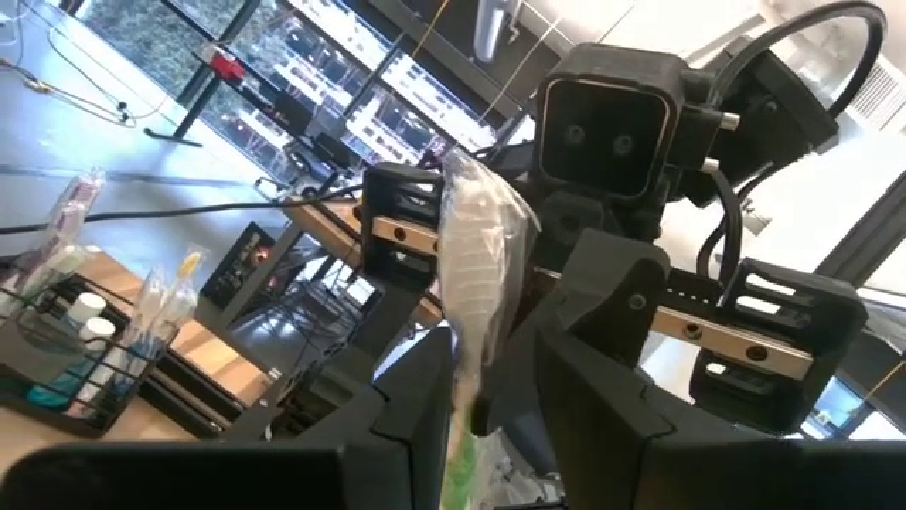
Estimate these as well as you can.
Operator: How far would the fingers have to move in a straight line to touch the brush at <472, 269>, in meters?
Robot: Estimated at 0.021 m.
